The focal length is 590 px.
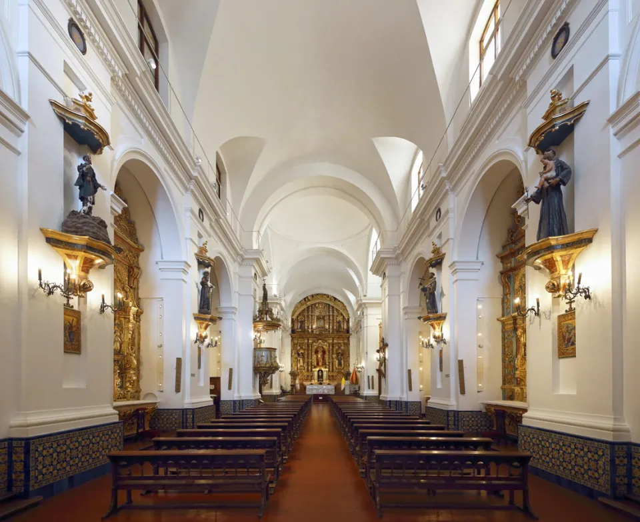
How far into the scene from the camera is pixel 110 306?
298 inches

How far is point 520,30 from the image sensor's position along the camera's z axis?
7383 mm

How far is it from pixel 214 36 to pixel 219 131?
3285 mm

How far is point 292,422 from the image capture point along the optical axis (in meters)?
11.7

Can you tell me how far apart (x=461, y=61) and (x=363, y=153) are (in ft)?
21.4

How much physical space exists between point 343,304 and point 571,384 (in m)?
38.2

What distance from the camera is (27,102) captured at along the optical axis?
5594mm

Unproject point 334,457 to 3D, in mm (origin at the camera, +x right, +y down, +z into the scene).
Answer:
(247, 3393, 10180)

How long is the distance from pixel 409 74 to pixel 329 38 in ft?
6.12

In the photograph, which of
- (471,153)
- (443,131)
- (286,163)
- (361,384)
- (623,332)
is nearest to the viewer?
(623,332)

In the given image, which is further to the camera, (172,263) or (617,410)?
(172,263)

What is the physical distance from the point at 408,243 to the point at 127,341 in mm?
9064

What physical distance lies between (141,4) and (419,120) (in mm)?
6595

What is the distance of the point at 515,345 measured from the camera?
1118cm

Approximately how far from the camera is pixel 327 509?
602cm

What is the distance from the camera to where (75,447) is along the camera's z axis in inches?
250

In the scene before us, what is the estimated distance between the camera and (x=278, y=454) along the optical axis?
8.17 meters

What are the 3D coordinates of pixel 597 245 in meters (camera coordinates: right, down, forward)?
(2.71, -0.16, 5.78)

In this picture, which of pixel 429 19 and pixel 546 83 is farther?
pixel 429 19

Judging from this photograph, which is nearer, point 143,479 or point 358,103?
point 143,479

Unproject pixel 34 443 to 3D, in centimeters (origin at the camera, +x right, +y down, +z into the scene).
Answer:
(-261, 167, 539)

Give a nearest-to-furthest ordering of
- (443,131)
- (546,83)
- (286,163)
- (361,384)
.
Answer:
(546,83), (443,131), (286,163), (361,384)

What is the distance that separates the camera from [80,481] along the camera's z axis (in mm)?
6504
